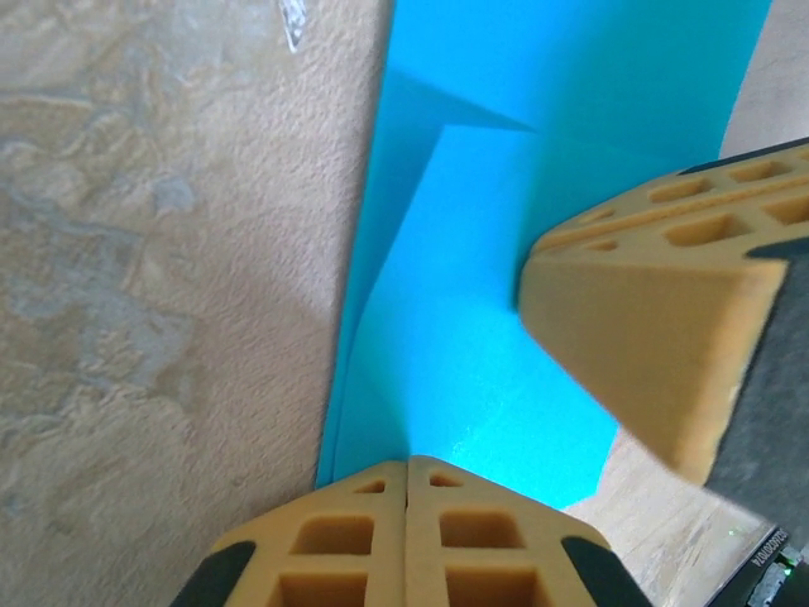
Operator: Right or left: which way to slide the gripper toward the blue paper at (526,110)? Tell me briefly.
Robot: Pretty sure it's right.
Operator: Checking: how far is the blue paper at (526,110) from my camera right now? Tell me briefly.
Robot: Roughly 0.08 meters from the viewpoint.
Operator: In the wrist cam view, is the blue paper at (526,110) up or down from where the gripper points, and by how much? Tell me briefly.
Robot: Jog 0.06 meters up.
